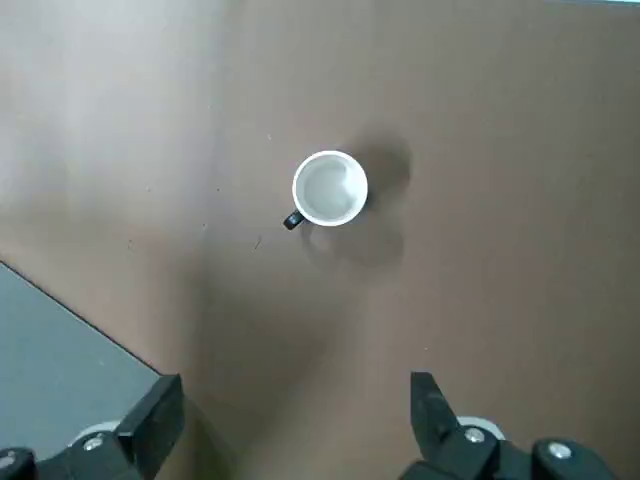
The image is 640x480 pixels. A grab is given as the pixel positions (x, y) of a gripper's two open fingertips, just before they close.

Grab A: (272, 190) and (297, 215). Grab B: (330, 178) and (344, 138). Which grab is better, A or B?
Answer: B

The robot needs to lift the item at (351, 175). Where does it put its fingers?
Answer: [[332, 183], [343, 138]]

